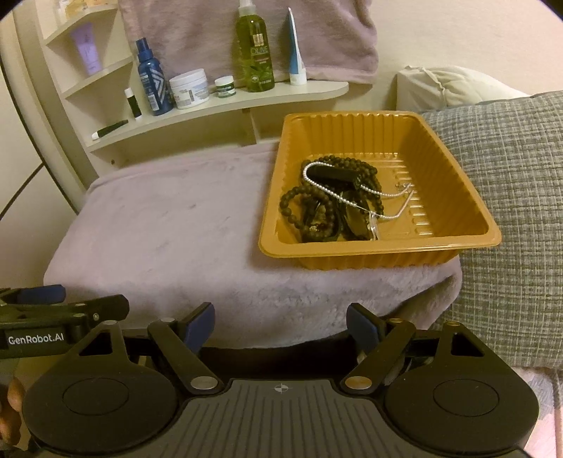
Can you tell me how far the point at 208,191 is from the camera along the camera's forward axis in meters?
0.364

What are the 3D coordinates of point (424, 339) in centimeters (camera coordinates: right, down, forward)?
(4.8, 3.2, 7.5)

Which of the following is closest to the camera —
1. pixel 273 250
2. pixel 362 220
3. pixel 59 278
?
pixel 273 250

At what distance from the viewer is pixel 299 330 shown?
0.958 ft

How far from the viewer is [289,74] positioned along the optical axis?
36.4cm

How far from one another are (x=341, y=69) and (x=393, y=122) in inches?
5.31

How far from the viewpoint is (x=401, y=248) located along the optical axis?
186 millimetres

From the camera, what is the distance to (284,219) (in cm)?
23.3

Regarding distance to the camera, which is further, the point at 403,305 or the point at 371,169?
the point at 371,169

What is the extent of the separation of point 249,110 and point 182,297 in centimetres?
28.8

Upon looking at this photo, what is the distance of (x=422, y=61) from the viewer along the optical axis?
369mm

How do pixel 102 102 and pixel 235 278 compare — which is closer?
pixel 235 278

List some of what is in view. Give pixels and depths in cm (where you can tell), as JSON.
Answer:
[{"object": "grey checked cushion", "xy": [510, 211]}, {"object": "cream shelf", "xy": [218, 106], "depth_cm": 35.8}, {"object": "orange plastic tray", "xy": [457, 197], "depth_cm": 22.6}]

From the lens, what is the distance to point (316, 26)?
1.032ft

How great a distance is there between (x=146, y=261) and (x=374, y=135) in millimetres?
363

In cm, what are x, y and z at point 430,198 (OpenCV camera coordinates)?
(18.3, -5.5, 28.3)

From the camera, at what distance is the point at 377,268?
24.7 centimetres

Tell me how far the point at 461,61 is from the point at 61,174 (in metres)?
0.954
